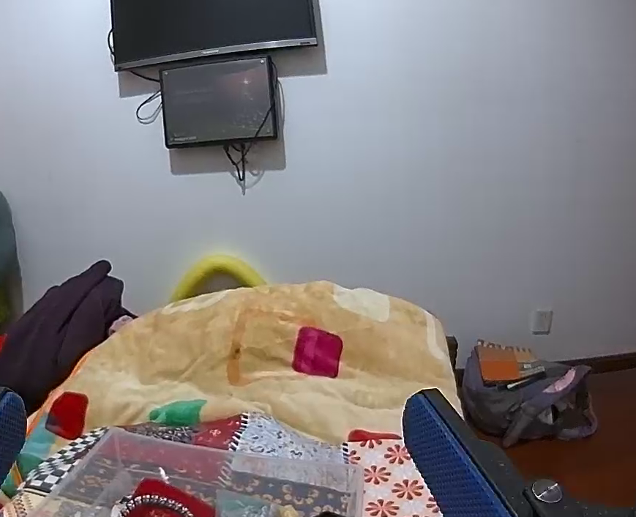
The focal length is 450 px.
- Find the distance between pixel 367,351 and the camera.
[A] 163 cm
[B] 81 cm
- [B]
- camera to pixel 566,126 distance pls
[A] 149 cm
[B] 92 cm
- [A]
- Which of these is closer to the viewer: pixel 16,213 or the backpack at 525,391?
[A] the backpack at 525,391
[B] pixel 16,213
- [A]
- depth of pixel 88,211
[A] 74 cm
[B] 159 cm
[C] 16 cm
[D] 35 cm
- [B]
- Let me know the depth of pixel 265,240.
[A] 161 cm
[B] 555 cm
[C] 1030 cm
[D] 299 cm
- [A]
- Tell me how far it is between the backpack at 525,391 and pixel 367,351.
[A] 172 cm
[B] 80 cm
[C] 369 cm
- [B]
